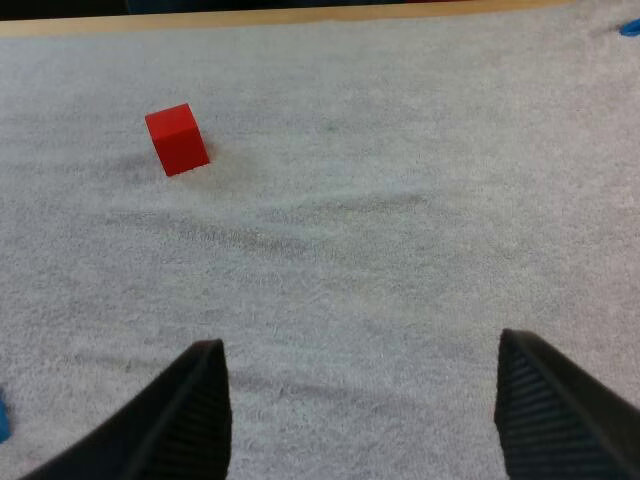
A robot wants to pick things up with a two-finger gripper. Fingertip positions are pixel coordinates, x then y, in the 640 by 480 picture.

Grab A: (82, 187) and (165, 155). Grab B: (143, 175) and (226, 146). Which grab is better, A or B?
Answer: B

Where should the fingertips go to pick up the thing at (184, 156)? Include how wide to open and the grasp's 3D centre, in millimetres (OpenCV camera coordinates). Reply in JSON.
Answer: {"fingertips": [[147, 160], [214, 137]], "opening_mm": 61, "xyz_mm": [-129, -89, 538]}

